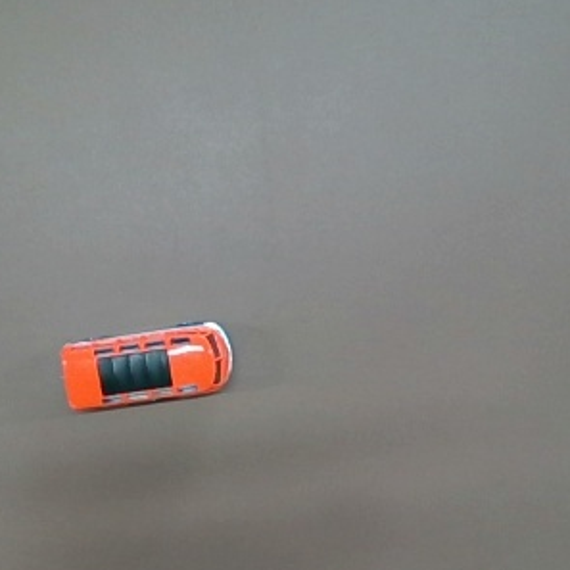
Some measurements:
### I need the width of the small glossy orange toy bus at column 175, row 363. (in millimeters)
49 mm

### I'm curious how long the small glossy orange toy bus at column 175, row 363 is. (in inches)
4.7 in

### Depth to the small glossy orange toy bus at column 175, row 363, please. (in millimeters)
526 mm

